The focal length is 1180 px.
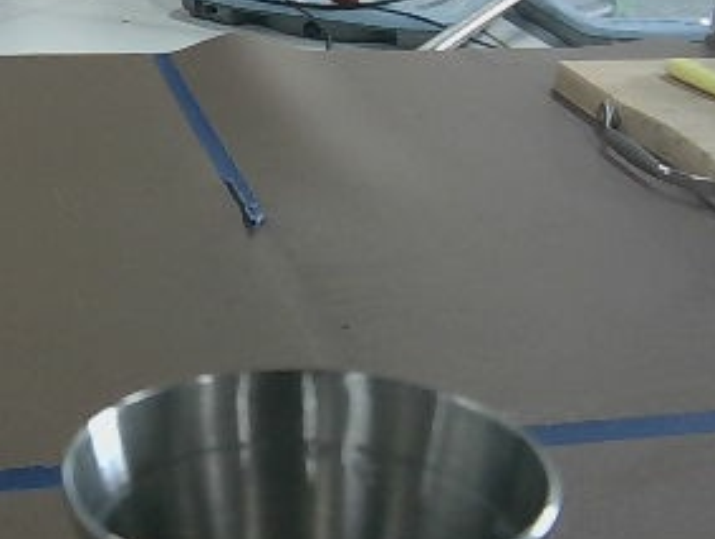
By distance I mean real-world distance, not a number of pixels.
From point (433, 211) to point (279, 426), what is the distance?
0.318m

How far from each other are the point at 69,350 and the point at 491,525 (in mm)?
221

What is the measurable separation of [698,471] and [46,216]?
0.263m

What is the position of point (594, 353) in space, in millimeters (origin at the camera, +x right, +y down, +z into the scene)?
(80, 28, 418)

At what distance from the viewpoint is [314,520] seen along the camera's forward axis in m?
0.203

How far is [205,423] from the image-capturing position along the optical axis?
20.1 cm

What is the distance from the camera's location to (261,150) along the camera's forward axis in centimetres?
55.7

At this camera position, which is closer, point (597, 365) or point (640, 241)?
point (597, 365)

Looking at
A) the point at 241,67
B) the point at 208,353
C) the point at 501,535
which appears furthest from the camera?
the point at 241,67

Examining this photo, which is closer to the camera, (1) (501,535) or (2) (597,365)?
(1) (501,535)

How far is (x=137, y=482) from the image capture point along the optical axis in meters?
0.190

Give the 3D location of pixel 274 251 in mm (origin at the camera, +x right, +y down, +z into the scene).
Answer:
(-33, -7, 463)

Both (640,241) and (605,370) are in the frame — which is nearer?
(605,370)

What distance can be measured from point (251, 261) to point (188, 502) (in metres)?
0.260

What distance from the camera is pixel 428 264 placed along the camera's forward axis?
46.6 cm

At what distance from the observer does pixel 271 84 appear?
649 mm

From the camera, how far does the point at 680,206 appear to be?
1.788 ft

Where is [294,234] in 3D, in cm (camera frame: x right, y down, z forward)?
(-2.6, -1.4, 47.9)

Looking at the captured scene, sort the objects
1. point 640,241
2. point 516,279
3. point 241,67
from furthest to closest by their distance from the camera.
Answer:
point 241,67 > point 640,241 > point 516,279

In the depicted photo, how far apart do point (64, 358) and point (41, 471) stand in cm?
6.1

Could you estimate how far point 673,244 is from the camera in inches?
19.95

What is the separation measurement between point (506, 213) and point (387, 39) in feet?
2.076

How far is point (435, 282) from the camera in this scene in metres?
0.453
